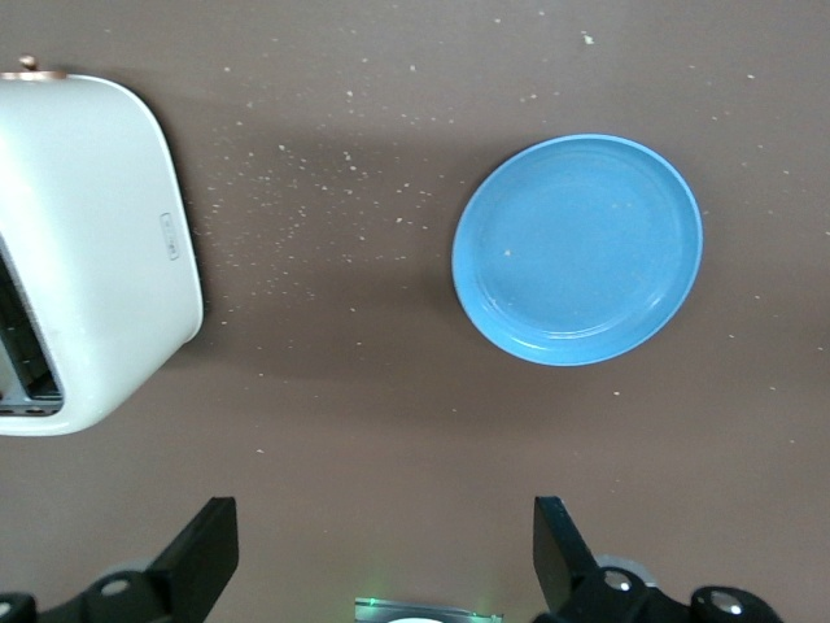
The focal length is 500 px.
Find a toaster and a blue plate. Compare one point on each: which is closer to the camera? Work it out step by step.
Toaster: pixel (101, 292), depth ≈ 32.2 cm
Blue plate: pixel (577, 249), depth ≈ 42.2 cm
Comparison: 32.2 < 42.2
Answer: toaster
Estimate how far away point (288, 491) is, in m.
0.58
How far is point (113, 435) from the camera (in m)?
0.56
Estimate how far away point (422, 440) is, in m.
0.53
